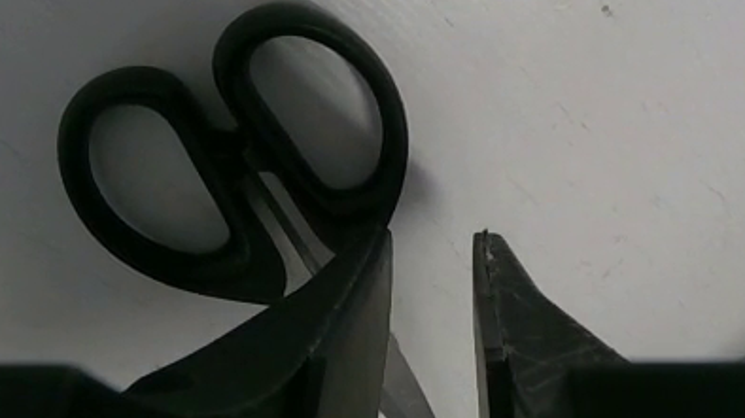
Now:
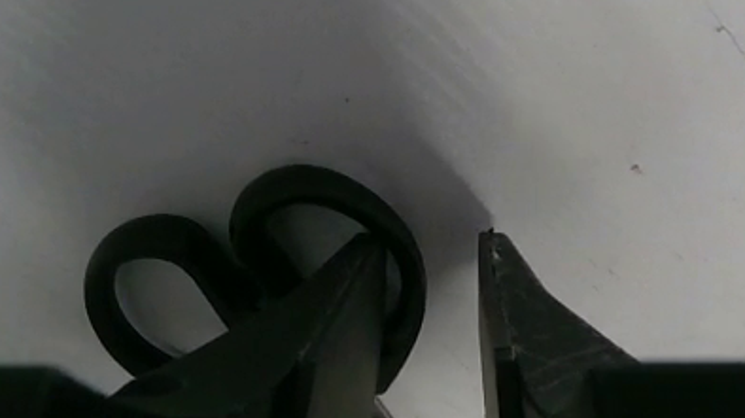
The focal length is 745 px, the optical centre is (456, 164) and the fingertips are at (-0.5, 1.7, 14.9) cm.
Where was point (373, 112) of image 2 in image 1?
out of view
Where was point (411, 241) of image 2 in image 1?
[392, 88]
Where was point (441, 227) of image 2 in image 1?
[423, 72]
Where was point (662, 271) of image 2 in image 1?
[630, 124]
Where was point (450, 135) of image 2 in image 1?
out of view
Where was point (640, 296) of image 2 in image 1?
[610, 152]
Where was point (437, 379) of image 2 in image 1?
[421, 249]
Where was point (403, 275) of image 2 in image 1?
[385, 124]
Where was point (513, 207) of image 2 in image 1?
[491, 49]
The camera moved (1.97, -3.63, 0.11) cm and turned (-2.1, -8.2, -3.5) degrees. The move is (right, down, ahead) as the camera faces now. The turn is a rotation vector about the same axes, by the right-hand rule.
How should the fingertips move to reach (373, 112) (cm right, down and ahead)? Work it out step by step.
Match in image 1: out of view, so can't triangulate
Depth by eye ≈ 13.3 cm
Right of the camera = (x − centre x) × depth ÷ focal length = (373 − 456) × 13.3 ÷ 745 = -1.5 cm
Down from the camera = (y − centre y) × depth ÷ focal length = (112 − 164) × 13.3 ÷ 745 = -0.9 cm
From the fingertips = (right, down, depth) − fingertips = (-1.5, -0.9, 13.3) − (-0.5, 1.7, 14.9) = (-1.0, -2.6, -1.6) cm
Between the fingers? no
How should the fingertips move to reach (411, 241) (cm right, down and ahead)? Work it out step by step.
Match in image 1: (392, 88)
Lens distortion: small
With the camera's turn undone = (392, 88) rotated by (2.1, 8.2, 3.5) degrees = (504, 60)
Disparity in y = 60 − 241 = -181 px
Pixels from centre = 60 − 164 = -104 px
Depth = (focal length × move down − pixels from centre × move ahead) ÷ disparity = (745 × (-3.63) − (-104) × 0.11) ÷ (-181) = (-2704.35 − (-11.44)) ÷ (-181) = -2692.91 ÷ (-181) = 14.9 cm
Right of the camera = (x − centre x) × depth ÷ focal length = (411 − 456) × 14.9 ÷ 745 = -0.9 cm
Down from the camera = (y − centre y) × depth ÷ focal length = (241 − 164) × 14.9 ÷ 745 = 1.5 cm
From the fingertips = (right, down, depth) − fingertips = (-0.9, 1.5, 14.9) − (-0.5, 1.7, 14.9) = (-0.4, -0.2, 0.0) cm
Between the fingers? yes
